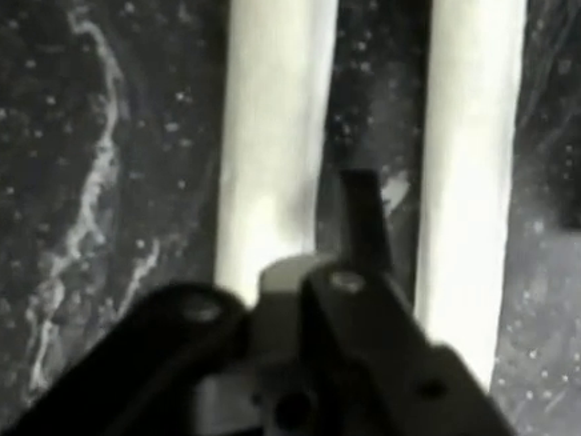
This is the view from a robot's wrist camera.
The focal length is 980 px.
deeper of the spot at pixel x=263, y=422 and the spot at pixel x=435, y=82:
The spot at pixel x=435, y=82
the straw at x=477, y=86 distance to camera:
0.158 meters
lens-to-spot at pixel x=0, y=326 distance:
0.197 meters
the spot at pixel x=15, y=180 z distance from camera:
0.183 meters
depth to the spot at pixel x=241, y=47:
0.159 meters
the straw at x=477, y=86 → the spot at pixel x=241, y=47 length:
0.039 meters
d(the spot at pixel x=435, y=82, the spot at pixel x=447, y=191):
0.019 meters
